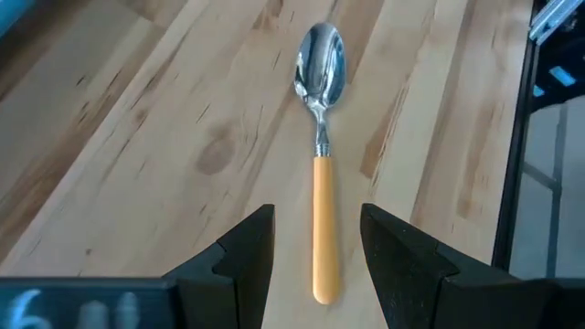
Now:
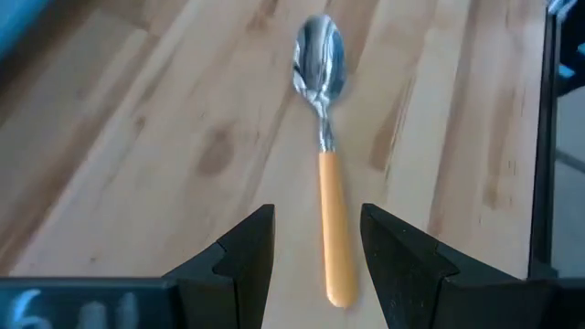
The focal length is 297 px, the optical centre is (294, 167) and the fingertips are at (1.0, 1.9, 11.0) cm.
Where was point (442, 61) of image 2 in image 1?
[433, 75]
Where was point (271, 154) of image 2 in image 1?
[267, 155]
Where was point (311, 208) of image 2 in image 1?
[302, 210]
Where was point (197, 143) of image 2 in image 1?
[197, 140]
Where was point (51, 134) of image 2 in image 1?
[49, 121]
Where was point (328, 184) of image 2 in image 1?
[321, 187]
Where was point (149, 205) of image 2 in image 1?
[146, 201]
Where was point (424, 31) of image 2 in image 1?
[419, 46]
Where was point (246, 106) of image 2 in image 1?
[247, 106]
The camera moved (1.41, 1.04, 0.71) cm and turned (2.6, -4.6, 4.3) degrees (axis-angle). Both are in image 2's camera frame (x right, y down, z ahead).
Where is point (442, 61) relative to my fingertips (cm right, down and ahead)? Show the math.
Same point in image 1: (433, 75)
Lens distortion: small
With the camera's turn undone = (433, 75) rotated by (-2.6, 4.6, -4.3) degrees = (454, 75)
Shift in y = 75 - 61 = 14 px
Pixels from centre = 75 - 167 = -92 px
Depth = (focal length × move down - pixels from centre × move ahead) / shift = (297 × 1.04 - (-92) × 0.71) / 14 = (308.88 - (-65.32)) / 14 = 374.2 / 14 = 26.7 cm
Right of the camera ≈ 13.5 cm
Down from the camera ≈ -9.6 cm
From the fingertips = (right, down, depth) - fingertips = (13.5, -9.6, 26.7) - (1.0, 1.9, 11.0) = (12.5, -11.5, 15.7) cm
Is that point where the fingertips would close? no
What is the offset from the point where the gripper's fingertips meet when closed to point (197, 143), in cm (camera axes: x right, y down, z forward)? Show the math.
Same point in image 1: (197, 140)
Lens distortion: small
With the camera's turn undone = (197, 140) rotated by (-2.6, 4.6, -4.3) degrees = (222, 160)
Shift in x = 222 - 197 = 25 px
Pixels from centre = 222 - 294 = -72 px
Depth = (focal length × move right - pixels from centre × move ahead) / shift = (297 × 1.41 - (-72) × 0.71) / 25 = (418.77 - (-51.12)) / 25 = 469.89 / 25 = 18.8 cm
Right of the camera = (x - centre x) × depth / focal length = (197 - 294) × 18.8 / 297 = -6.1 cm
Down from the camera = (y - centre y) × depth / focal length = (143 - 167) × 18.8 / 297 = -1.5 cm
From the fingertips = (right, down, depth) - fingertips = (-6.1, -1.5, 18.8) - (1.0, 1.9, 11.0) = (-7.1, -3.4, 7.8) cm
Is that point where the fingertips would close? no
